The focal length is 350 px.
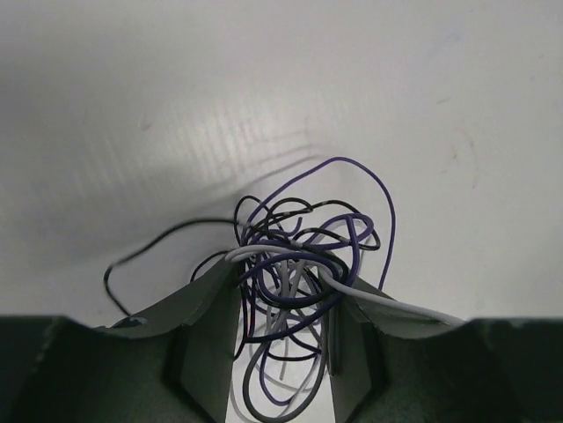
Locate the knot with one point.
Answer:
[274, 249]

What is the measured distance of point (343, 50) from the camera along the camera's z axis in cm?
17.3

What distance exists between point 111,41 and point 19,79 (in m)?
0.035

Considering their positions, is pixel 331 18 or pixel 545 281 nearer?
pixel 331 18

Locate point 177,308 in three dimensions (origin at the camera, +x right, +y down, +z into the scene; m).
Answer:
(-0.026, 0.022, 0.083)

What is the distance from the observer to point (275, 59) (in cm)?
16.0

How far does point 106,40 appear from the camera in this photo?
0.433ft

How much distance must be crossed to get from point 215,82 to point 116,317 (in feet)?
0.370

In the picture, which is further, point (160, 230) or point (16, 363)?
point (160, 230)

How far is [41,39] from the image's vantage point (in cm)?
12.4

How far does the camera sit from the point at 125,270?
0.492 ft

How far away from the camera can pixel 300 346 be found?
0.632 ft

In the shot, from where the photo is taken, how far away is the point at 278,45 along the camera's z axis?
159 mm

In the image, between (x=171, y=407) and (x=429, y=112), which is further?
(x=429, y=112)

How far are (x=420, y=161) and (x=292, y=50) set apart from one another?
0.101 m

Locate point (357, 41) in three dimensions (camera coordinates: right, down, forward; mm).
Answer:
(38, -90, 176)

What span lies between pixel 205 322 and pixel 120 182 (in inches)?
3.44

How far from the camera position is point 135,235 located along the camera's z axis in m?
0.149
